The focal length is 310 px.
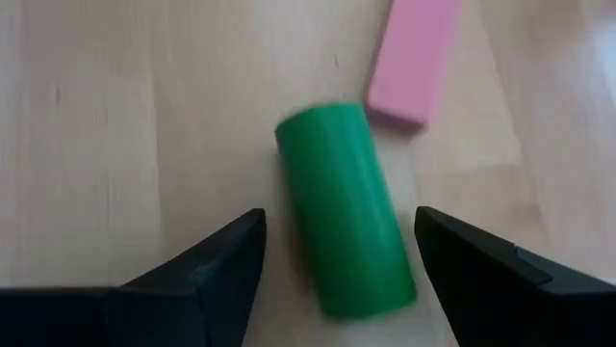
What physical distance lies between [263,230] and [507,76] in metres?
0.12

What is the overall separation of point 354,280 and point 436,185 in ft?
0.18

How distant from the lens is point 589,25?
0.14 m

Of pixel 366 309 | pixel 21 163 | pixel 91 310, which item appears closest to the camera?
pixel 91 310

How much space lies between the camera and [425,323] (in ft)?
0.35

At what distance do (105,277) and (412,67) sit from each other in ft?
0.41

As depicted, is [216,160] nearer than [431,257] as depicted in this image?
No

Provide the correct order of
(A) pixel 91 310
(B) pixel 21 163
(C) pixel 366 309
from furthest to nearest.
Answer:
(B) pixel 21 163 > (C) pixel 366 309 > (A) pixel 91 310

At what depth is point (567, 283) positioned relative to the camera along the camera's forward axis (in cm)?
6.0

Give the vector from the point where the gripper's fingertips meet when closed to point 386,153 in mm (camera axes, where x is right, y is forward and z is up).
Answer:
(19, 9, 26)

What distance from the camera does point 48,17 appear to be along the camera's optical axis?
0.383 feet

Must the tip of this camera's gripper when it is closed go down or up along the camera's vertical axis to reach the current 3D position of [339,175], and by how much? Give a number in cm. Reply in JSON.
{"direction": "up", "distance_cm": 1.8}

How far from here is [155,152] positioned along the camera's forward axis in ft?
0.36

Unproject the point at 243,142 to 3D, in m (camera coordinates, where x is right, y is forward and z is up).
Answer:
(-0.024, 0.114, 0.012)

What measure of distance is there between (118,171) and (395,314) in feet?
0.35

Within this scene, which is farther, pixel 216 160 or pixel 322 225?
pixel 216 160

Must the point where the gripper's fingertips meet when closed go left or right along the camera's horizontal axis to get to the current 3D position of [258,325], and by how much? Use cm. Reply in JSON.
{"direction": "left", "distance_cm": 2.7}

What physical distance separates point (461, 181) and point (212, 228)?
9.3 centimetres

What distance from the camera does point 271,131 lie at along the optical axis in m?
0.12

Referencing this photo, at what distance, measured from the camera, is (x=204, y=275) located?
0.203 ft

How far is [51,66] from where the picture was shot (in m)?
0.11

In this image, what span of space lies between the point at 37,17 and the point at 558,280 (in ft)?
0.59

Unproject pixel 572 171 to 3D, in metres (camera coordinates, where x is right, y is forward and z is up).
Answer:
(0.105, 0.124, 0.001)

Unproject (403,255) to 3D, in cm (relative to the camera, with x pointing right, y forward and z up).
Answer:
(2.7, 9.0, -2.4)

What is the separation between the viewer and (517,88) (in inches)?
5.08

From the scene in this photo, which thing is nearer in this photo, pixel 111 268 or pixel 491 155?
pixel 111 268

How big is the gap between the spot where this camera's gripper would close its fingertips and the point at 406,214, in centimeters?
2.6
